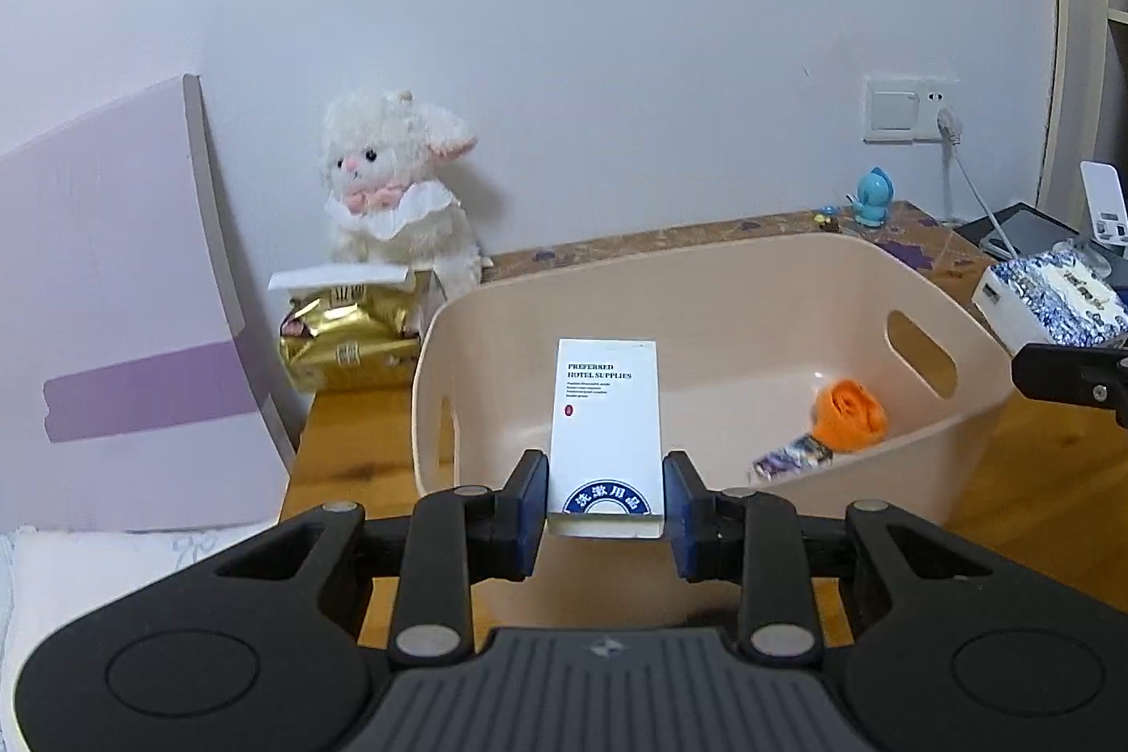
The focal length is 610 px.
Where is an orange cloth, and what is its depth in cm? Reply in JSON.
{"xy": [850, 422], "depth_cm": 37.3}
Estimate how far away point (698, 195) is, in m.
0.71
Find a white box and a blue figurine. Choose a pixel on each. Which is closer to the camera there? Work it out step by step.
White box: at (607, 473), depth ≈ 14.8 cm
Blue figurine: at (873, 195), depth ≈ 67.3 cm
Comparison: 14.8 < 67.3
Closer: white box
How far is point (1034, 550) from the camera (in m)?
0.28
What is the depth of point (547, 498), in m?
0.14
